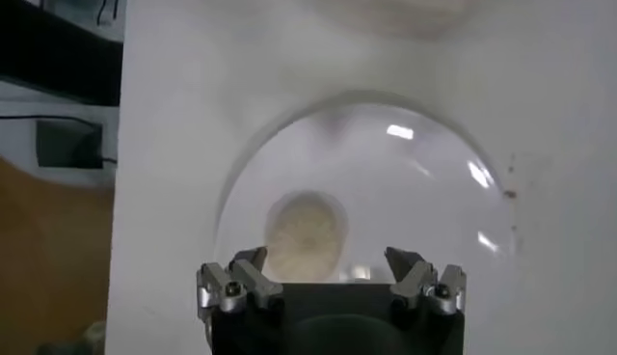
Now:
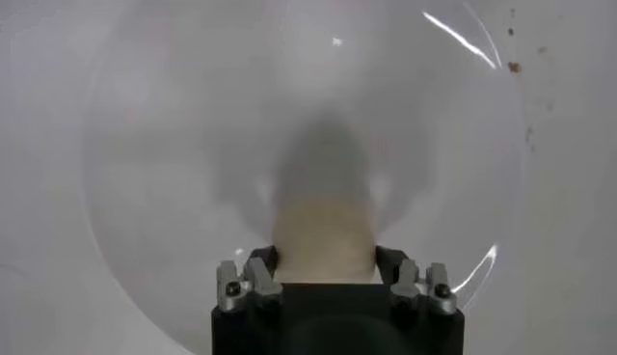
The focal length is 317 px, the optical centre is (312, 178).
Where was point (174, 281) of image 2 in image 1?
hidden
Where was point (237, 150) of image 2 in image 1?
[319, 239]
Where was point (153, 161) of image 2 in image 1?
[260, 243]
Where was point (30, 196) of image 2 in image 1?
[172, 262]
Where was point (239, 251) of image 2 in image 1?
hidden
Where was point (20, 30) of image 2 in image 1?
[177, 146]
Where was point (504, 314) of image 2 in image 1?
out of view
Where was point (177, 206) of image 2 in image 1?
[274, 277]
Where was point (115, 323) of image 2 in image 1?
out of view
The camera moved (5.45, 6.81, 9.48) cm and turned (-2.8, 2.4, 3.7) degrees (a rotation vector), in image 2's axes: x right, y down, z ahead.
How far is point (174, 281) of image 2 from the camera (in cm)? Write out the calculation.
Match in image 1: hidden, so can't triangulate
Estimated depth ≈ 23.8 cm
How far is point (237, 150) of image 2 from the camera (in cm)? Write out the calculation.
Match in image 1: (319, 239)
Lens distortion: small
With the camera's turn undone = (319, 239) rotated by (2.8, -2.4, -3.7) degrees = (309, 223)
Parallax in y = 223 − 150 = 73 px
Pixels from centre = 223 − 178 = 45 px
Depth = (focal length × move down − pixels from centre × move ahead) / parallax = (317 × 6.81 − 45 × 9.48) / 73 = (2158.77 − 426.6) / 73 = 1732.17 / 73 = 23.7 cm
